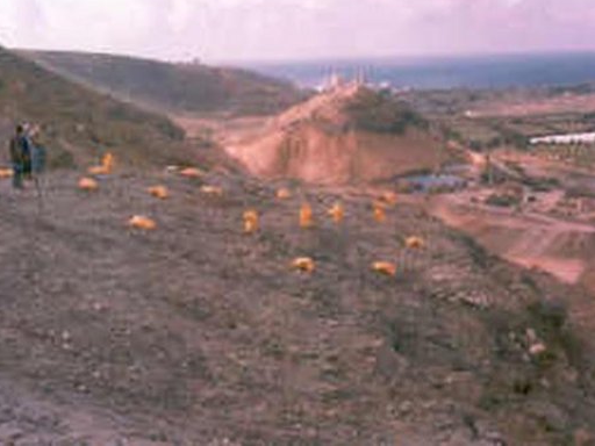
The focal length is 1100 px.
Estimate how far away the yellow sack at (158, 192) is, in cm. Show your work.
Edge pixels: (148, 188), (168, 195)
Real size ~ 28.1 cm
Apparent size = sqrt((168 - 148)**2 + (195 - 188)**2) = 21 px
Depth = focal length * real size / apparent size = 1100 * 28.1 / 21 = 1471.9 cm
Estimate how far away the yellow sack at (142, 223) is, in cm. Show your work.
Edge pixels: (128, 220), (156, 225)
Real size ~ 31.2 cm
Apparent size = sqrt((156 - 128)**2 + (225 - 220)**2) = 28 px
Depth = focal length * real size / apparent size = 1100 * 31.2 / 28 = 1225.7 cm
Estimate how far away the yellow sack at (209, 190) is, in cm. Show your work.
Edge pixels: (199, 188), (222, 191)
Real size ~ 30.6 cm
Apparent size = sqrt((222 - 199)**2 + (191 - 188)**2) = 23 px
Depth = focal length * real size / apparent size = 1100 * 30.6 / 23 = 1463.5 cm
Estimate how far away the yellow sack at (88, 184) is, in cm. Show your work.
Edge pixels: (77, 183), (98, 183)
Real size ~ 26.4 cm
Apparent size = 98 - 77 = 21 px
Depth = focal length * real size / apparent size = 1100 * 26.4 / 21 = 1382.9 cm
